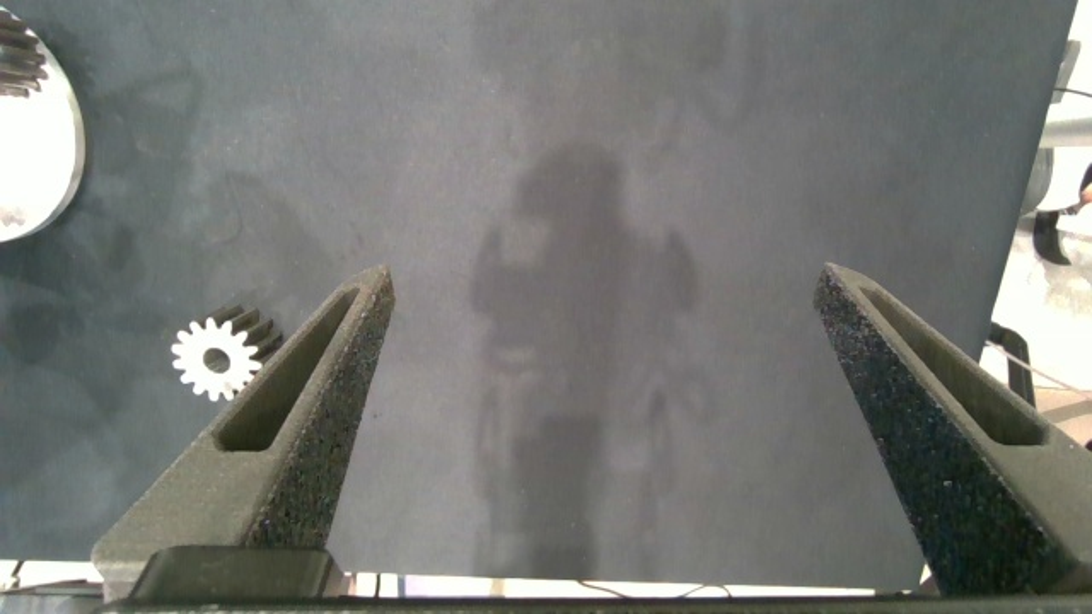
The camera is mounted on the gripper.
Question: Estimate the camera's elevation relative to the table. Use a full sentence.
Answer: The lens's height over the table is 325mm.

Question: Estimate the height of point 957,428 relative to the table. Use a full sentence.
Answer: Point 957,428 is 254mm above the table.

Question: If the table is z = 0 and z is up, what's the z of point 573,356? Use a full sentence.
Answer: Point 573,356 is 0mm above the table.

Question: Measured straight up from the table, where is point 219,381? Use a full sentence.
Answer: Measured up from the table, point 219,381 is at 26mm.

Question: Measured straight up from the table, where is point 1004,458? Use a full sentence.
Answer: Relative to the table, the height of point 1004,458 is 259mm.

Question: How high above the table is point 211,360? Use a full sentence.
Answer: Measured up from the table, point 211,360 is at 23mm.

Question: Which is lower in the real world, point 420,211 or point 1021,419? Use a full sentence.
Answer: Of point 420,211 and point 1021,419, point 420,211 is lower.

